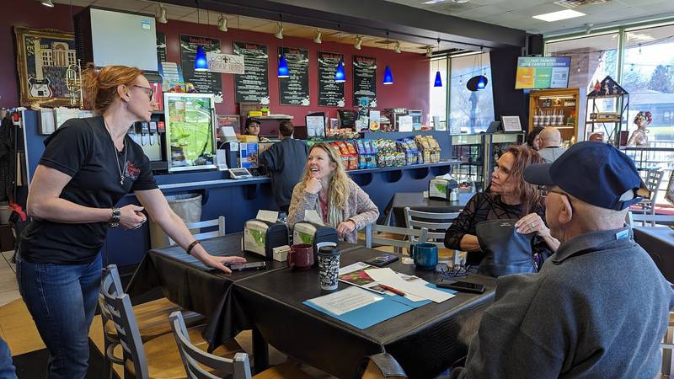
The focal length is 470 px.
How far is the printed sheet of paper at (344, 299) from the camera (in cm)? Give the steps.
Opposite edges: (304, 302), (383, 298)
True span ~ 28.2 cm
Span in the image = sqrt((383 - 304)**2 + (302 - 298)**2) = 79 px
Distance from the camera = focal length * true span / span in the image = 470 * 28.2 / 79 = 167.8 cm
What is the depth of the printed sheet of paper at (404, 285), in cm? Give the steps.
Opposite edges: (368, 269), (444, 301)
True span ~ 32.0 cm
Span in the image = sqrt((444 - 368)**2 + (301 - 269)**2) = 82 px
Distance from the camera = focal length * true span / span in the image = 470 * 32.0 / 82 = 183.4 cm
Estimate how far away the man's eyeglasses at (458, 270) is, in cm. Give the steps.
Opposite edges: (435, 267), (476, 272)
True span ~ 17.8 cm
Span in the image = sqrt((476 - 435)**2 + (272 - 267)**2) = 41 px
Distance from the camera = focal length * true span / span in the image = 470 * 17.8 / 41 = 204.0 cm
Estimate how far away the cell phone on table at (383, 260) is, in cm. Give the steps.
Opposite edges: (369, 264), (397, 256)
True span ~ 13.9 cm
Span in the image = sqrt((397 - 369)**2 + (264 - 256)**2) = 29 px
Distance from the camera = focal length * true span / span in the image = 470 * 13.9 / 29 = 225.3 cm
